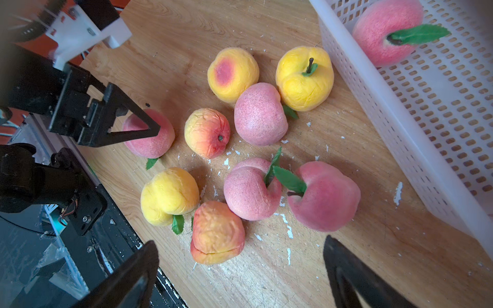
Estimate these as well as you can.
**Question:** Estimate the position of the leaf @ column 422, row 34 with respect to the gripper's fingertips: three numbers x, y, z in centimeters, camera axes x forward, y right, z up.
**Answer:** (9.4, 19.7, 16.9)

